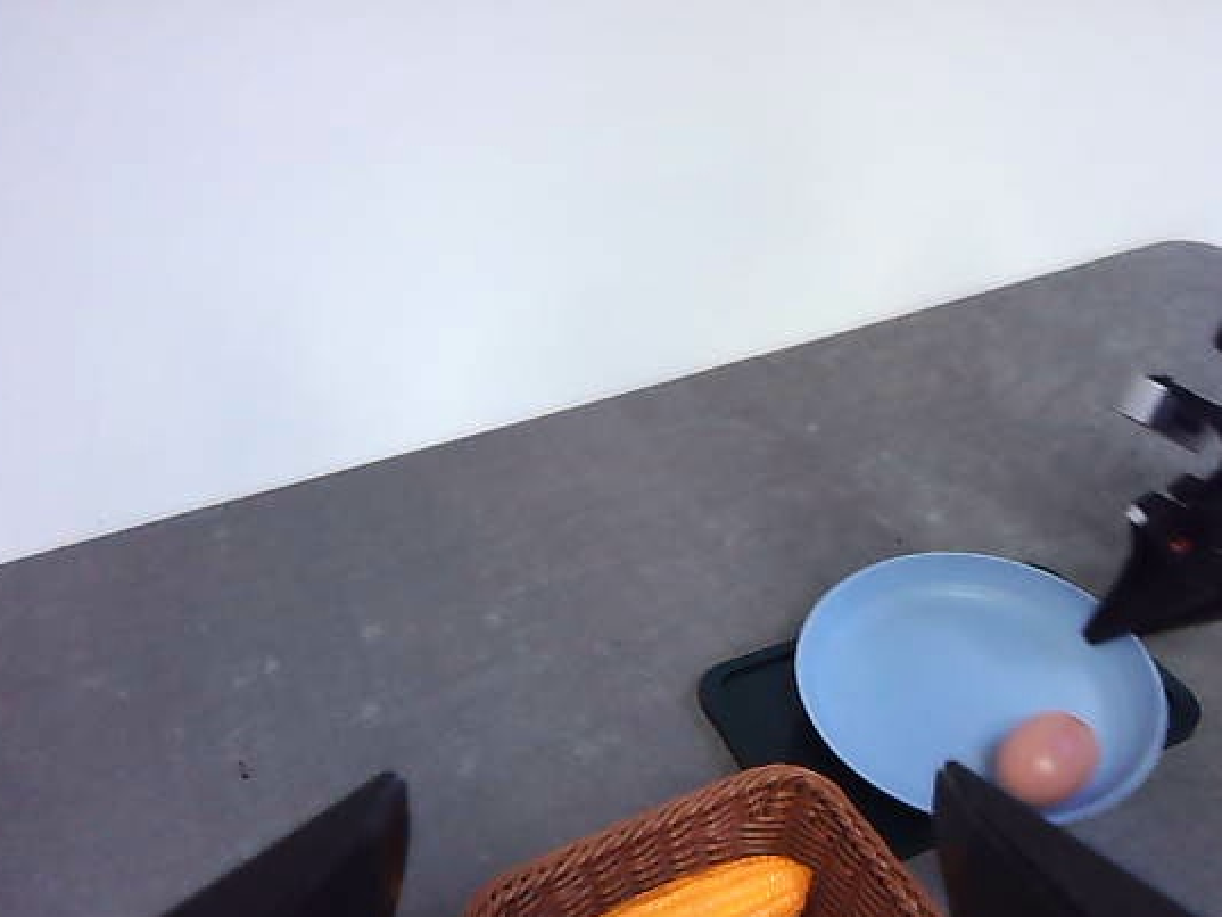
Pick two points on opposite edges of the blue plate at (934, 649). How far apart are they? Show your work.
True size ≈ 20.9 cm
Edges: (798, 668), (1163, 700)
Apparent size = √((1163 - 798)² + (700 - 668)²) = 366 px
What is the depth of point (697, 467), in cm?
84.8
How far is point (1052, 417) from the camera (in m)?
0.894
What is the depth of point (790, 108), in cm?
85.5
